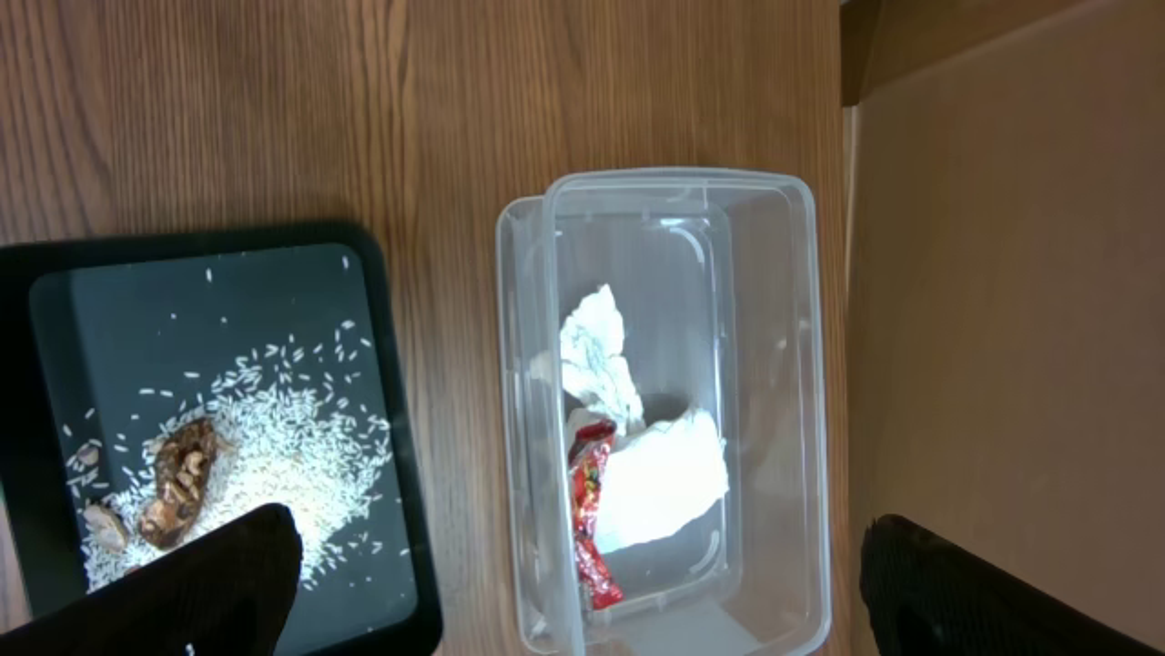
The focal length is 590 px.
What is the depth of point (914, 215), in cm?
52.2
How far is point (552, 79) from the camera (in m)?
0.42
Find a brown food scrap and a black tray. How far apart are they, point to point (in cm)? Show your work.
Brown food scrap: pixel (188, 452), depth ≈ 32.0 cm
Black tray: pixel (102, 308), depth ≈ 31.6 cm
Difference in the image plane ≈ 9.0 cm
Depth difference = 32.0 - 31.6 = 0.4 cm
Total distance = √(difference in the image plane² + depth difference²) = √(9.0² + 0.4²) = 9.0 cm
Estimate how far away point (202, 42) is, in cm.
33.4
